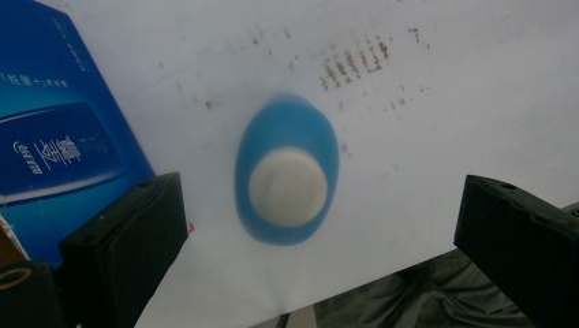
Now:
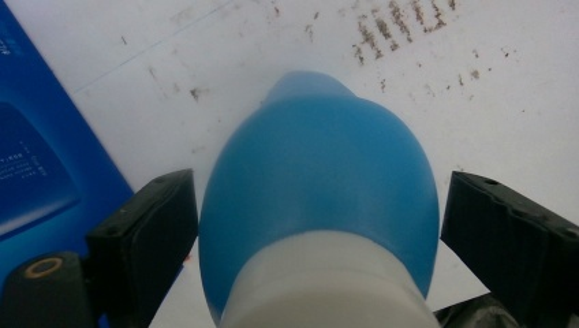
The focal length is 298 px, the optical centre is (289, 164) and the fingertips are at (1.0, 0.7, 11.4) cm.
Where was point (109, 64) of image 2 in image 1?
[148, 81]
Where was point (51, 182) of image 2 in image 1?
[109, 159]
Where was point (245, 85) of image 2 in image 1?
[245, 101]
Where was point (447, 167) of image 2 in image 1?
[386, 165]
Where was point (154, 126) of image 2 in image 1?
[177, 126]
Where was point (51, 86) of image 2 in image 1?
[106, 94]
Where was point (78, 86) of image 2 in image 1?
[124, 95]
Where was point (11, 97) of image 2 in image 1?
[88, 99]
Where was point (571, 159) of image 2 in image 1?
[469, 162]
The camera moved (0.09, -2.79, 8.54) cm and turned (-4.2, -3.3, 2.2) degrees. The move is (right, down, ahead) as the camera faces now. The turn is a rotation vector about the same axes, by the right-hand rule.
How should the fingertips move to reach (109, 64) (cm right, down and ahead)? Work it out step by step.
Same point in image 1: (148, 81)
Lens distortion: small
With the camera's turn undone = (148, 81) rotated by (4.2, 3.3, -2.2) degrees = (162, 65)
Parallax in x = 162 - 109 = 53 px
Pixels from centre = 162 - 289 = -127 px
Depth = (focal length · move right - pixels from centre · move ahead) / parallax = (298 · 0.09 - (-127) · 8.54) / 53 = (26.82 - (-1084.58)) / 53 = 1111.4 / 53 = 21.0 cm
Right of the camera ≈ -12.9 cm
Down from the camera ≈ -7.1 cm
Offset = (right, down, depth) - fingertips = (-12.9, -7.1, 21.0) - (1.0, 0.7, 11.4) = (-13.9, -7.8, 9.6) cm
Between the fingers? no
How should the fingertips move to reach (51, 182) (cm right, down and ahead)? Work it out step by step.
Same point in image 1: (109, 159)
Lens distortion: small
With the camera's turn undone = (109, 159) rotated by (4.2, 3.3, -2.2) degrees = (131, 144)
Parallax in x = 131 - 51 = 80 px
Pixels from centre = 131 - 289 = -158 px
Depth = (focal length · move right - pixels from centre · move ahead) / parallax = (298 · 0.09 - (-158) · 8.54) / 80 = (26.82 - (-1349.32)) / 80 = 1376.14 / 80 = 17.2 cm
Right of the camera ≈ -14.0 cm
Down from the camera ≈ 1.1 cm
Offset = (right, down, depth) - fingertips = (-14.0, 1.1, 17.2) - (1.0, 0.7, 11.4) = (-15.0, 0.4, 5.8) cm
Between the fingers? no
